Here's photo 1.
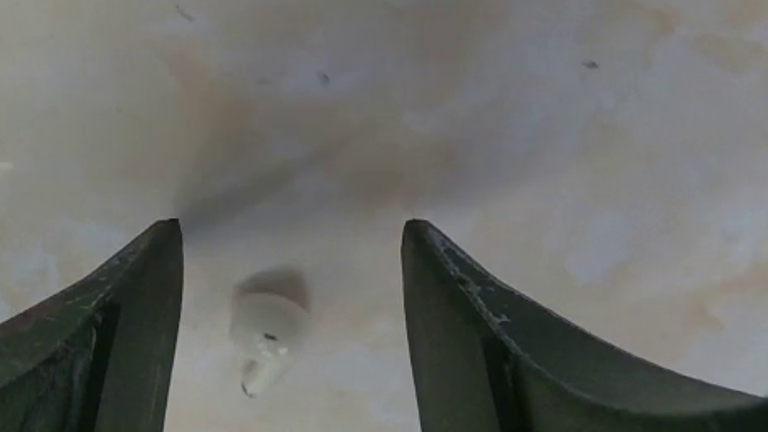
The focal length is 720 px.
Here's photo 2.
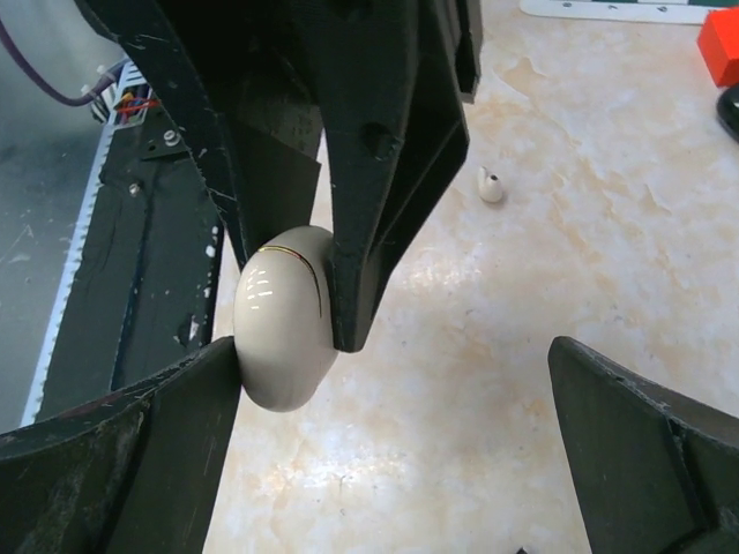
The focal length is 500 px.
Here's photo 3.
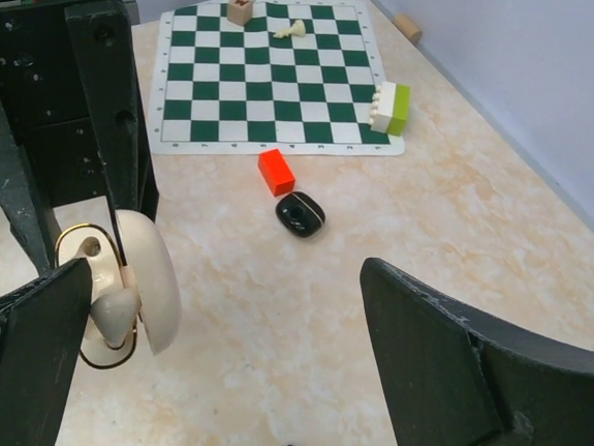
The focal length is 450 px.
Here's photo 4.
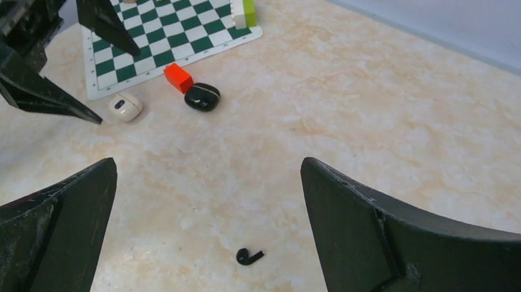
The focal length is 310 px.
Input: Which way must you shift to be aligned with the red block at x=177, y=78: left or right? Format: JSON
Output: {"value": "left"}
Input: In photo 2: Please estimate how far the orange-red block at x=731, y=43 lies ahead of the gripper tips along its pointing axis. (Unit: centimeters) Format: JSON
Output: {"value_cm": 26.2}
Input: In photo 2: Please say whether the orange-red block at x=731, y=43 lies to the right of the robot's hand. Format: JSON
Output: {"value": true}
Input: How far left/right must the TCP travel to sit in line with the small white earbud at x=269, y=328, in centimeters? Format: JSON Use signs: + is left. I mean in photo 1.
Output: {"left_cm": 0.6}
